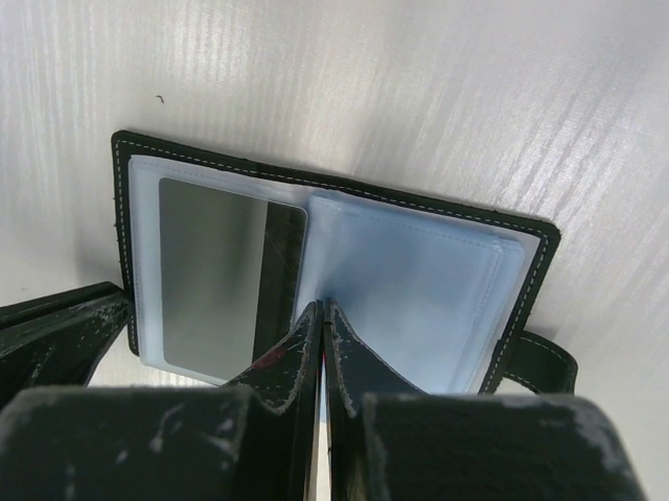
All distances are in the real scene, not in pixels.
spatial distance the spot at (120,285) to the spot at (648,146) = 0.194 m
the spot at (614,124) / the spot at (7,248) distance = 0.237 m
the spot at (120,285) depth beyond the spot at (614,124) = 0.064 m
lens-to-spot at (361,247) distance = 0.134 m
the spot at (525,165) camera distance = 0.120 m
the spot at (648,146) depth value = 0.111 m
depth order the spot at (7,248) vs the spot at (599,48) - farther = the spot at (7,248)
